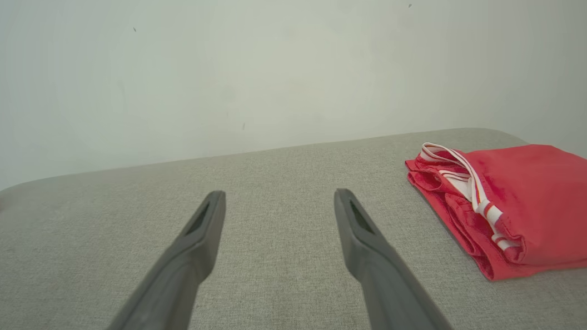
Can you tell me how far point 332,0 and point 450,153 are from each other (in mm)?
401

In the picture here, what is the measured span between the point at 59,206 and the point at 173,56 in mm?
383

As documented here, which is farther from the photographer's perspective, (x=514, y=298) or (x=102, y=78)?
(x=102, y=78)

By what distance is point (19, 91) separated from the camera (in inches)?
26.16

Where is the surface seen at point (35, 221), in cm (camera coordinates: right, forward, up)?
(-36.9, 36.7, -8.0)

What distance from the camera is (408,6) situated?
1.826 feet

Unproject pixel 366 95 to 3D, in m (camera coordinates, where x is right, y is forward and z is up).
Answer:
(0.163, 0.629, 0.156)

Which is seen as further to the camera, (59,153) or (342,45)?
(59,153)

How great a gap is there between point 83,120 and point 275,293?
73.5 cm

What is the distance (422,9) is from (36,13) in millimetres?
816

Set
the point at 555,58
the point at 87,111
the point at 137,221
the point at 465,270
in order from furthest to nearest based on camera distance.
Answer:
the point at 87,111 → the point at 555,58 → the point at 137,221 → the point at 465,270

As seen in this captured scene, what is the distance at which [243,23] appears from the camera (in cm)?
58.4

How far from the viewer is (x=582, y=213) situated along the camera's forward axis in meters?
0.215

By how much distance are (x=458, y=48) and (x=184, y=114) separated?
2.036ft

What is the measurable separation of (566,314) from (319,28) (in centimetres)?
57.5

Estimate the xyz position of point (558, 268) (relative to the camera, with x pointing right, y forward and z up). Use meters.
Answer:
(0.204, 0.197, -0.079)

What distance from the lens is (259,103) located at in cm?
64.9

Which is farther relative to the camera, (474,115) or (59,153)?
(59,153)

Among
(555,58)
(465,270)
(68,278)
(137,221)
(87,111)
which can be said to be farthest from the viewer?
(87,111)

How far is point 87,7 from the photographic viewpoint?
0.585 meters

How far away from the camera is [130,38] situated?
60.5 centimetres

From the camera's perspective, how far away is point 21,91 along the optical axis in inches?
26.15

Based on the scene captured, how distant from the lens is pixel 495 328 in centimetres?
17.2
